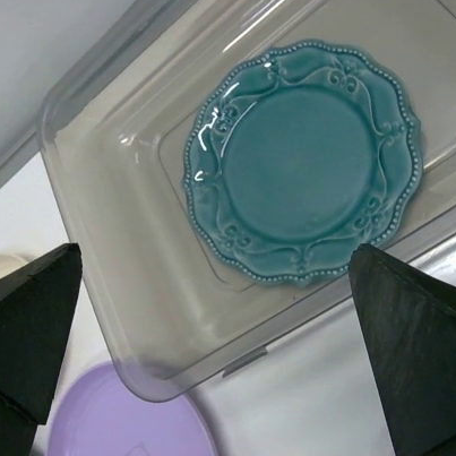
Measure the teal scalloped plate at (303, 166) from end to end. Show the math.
Real span ≈ 20.1 cm
Edges: (302, 42), (302, 284)
Span in pixels = 284 - 42 = 242 px
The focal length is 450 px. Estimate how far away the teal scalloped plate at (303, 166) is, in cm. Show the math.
Distance = focal length * real span / span in pixels = 450 * 20.1 / 242 = 37.4 cm
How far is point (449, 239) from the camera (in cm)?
31.9
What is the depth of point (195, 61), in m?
0.464
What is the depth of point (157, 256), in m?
0.440
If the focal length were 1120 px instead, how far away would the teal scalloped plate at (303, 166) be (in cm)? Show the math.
Distance = focal length * real span / span in pixels = 1120 * 20.1 / 242 = 93.0 cm
